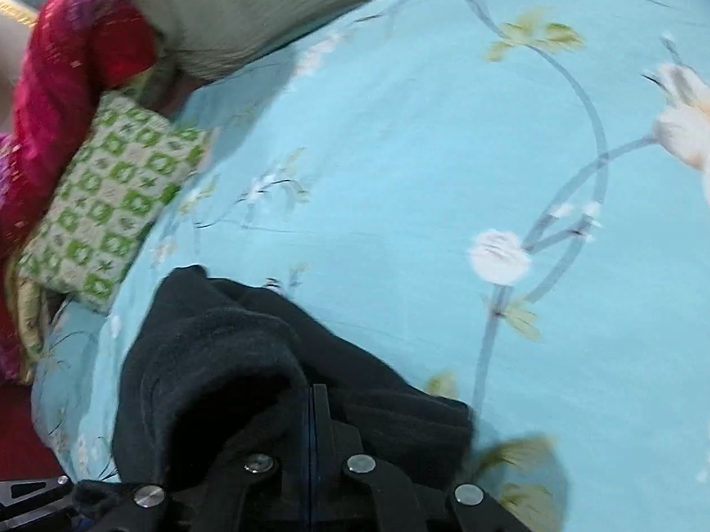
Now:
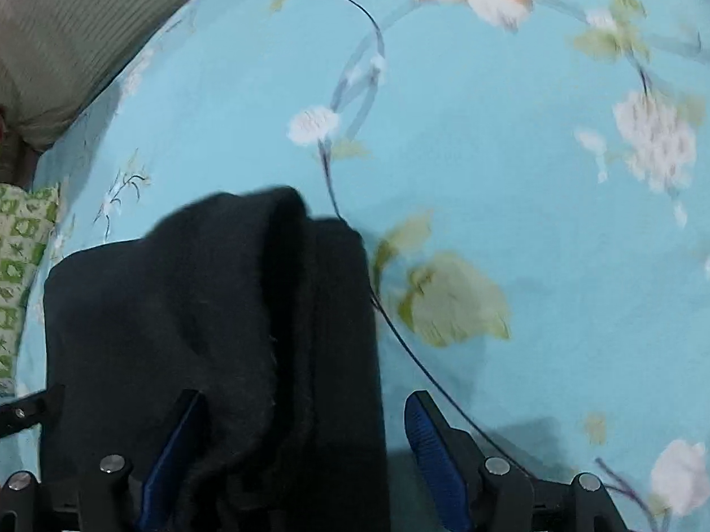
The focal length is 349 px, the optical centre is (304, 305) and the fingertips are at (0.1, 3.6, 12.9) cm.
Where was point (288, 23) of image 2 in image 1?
[503, 87]
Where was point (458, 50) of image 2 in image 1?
[674, 246]
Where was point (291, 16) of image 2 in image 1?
[508, 79]
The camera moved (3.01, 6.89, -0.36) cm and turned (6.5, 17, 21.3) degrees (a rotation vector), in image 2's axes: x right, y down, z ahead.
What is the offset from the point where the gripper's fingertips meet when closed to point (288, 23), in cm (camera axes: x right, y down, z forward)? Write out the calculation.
Match in image 1: (503, 87)
Lens distortion: too large to triangulate
Estimated depth ≈ 19.3 cm
Right of the camera ≈ -1.1 cm
Down from the camera ≈ -20.7 cm
Offset = (right, down, depth) - fingertips = (-1.1, -20.7, 19.3) - (0.1, 3.6, 12.9) = (-1.2, -24.3, 6.4) cm
Between the fingers? no
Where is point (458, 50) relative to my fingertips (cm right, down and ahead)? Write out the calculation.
Match in image 1: (674, 246)
Lens distortion: too large to triangulate
Estimated depth ≈ 13.3 cm
Right of the camera ≈ 8.1 cm
Down from the camera ≈ -13.4 cm
Offset = (right, down, depth) - fingertips = (8.1, -13.4, 13.3) - (0.1, 3.6, 12.9) = (8.0, -17.0, 0.4) cm
Between the fingers? no
